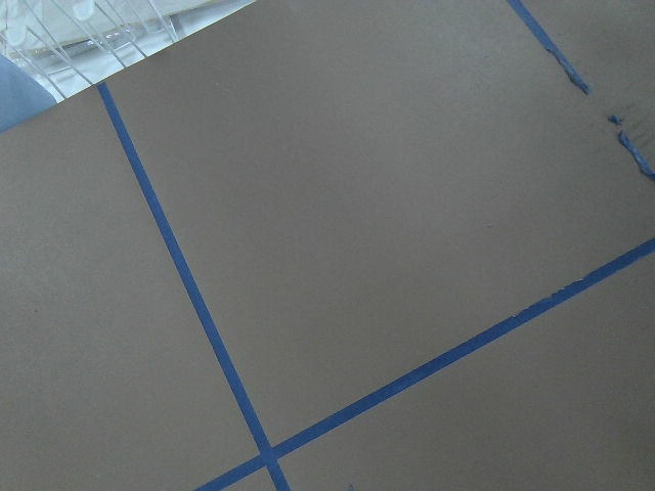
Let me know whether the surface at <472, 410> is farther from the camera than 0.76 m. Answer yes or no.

No.

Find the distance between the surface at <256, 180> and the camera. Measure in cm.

Estimated at 44.7 cm.

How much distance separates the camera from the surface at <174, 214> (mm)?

The surface at <174, 214> sits about 446 mm away.

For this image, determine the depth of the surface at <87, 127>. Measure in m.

Looks like 0.475 m.

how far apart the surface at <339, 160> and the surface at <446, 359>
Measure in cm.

Somewhere around 20.2 cm.

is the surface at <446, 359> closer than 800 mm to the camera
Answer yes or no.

Yes.

